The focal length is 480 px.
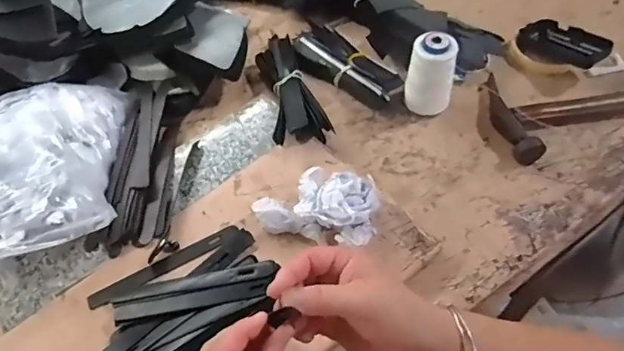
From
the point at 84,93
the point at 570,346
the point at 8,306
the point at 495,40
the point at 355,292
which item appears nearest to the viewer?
the point at 355,292

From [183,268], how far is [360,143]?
0.854ft

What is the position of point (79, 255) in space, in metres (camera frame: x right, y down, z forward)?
(-0.254, 0.086, 0.504)

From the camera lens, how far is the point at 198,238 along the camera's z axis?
19.96 inches

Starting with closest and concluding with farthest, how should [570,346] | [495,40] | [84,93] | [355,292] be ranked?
[355,292]
[570,346]
[84,93]
[495,40]

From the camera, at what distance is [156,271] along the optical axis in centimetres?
48.8

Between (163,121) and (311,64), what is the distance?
0.714 feet

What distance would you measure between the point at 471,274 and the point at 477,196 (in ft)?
0.30

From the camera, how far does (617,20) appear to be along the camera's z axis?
2.236 feet

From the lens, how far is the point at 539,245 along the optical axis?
507 millimetres

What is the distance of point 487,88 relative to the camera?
60.7cm

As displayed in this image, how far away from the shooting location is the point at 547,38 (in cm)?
64.9

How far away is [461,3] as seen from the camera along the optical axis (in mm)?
737

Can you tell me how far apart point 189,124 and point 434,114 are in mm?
317

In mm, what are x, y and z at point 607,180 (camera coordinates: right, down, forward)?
(318, 3, 543)

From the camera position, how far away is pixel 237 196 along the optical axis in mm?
536

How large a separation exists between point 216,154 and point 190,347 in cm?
22.5

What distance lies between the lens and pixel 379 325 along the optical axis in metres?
0.34

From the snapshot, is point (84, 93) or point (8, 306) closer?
point (8, 306)

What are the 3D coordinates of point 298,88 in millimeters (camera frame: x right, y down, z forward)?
(-18, -110, 592)

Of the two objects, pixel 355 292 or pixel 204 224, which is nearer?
pixel 355 292

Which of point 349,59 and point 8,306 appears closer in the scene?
point 8,306

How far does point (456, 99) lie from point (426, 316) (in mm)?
346
